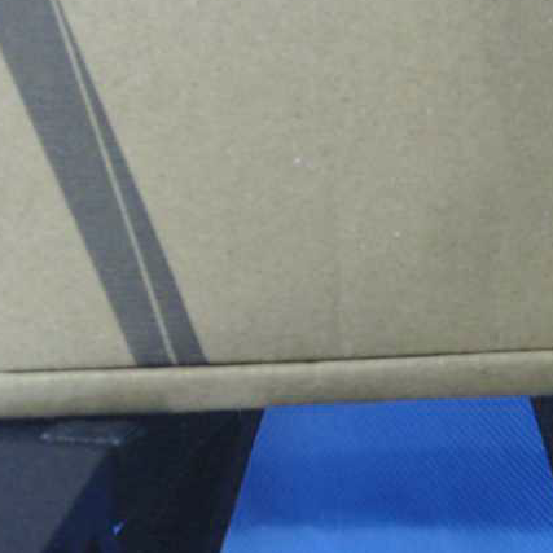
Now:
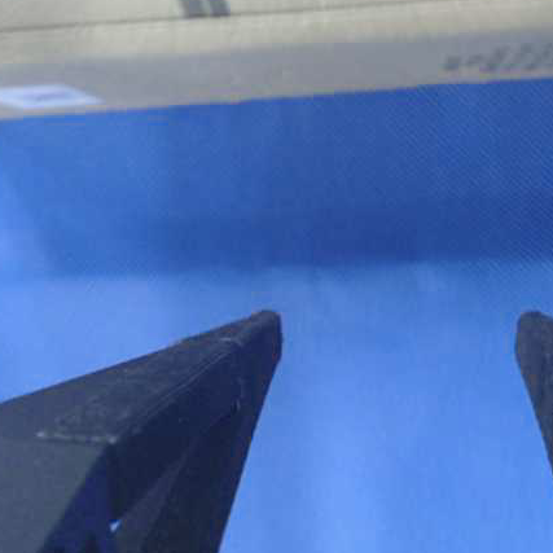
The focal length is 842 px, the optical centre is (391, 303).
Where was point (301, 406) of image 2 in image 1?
out of view
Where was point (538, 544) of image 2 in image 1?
out of view
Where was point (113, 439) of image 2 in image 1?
on the gripper
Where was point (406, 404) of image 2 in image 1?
out of view
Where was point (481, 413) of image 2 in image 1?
out of view
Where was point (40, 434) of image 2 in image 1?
on the gripper
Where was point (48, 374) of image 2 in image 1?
out of view
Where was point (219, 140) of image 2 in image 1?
hidden
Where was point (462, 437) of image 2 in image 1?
out of view
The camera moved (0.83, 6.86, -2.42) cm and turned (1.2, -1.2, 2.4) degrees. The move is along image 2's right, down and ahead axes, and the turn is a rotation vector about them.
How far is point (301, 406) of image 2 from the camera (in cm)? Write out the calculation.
Match in image 1: out of view, so can't triangulate
Depth ~ 23.7 cm
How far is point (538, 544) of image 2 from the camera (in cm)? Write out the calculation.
Match in image 1: out of view, so can't triangulate
Depth ~ 24.2 cm
